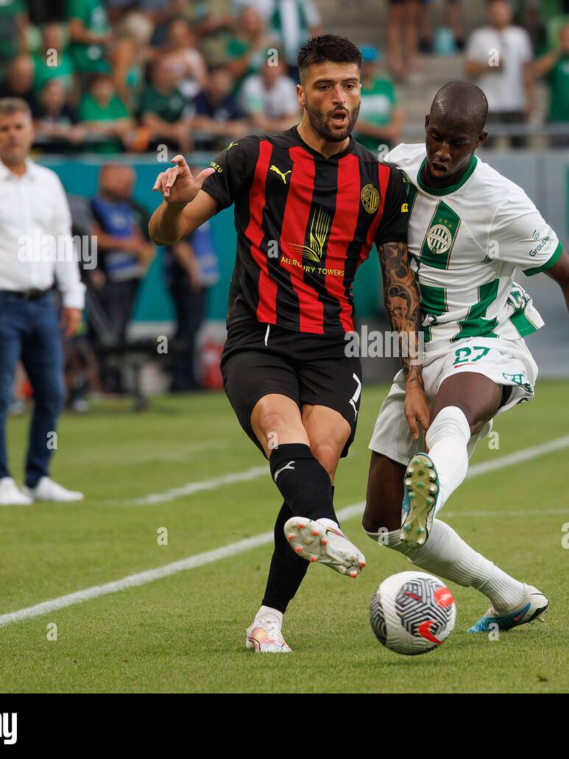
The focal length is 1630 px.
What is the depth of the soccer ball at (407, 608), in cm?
551.6
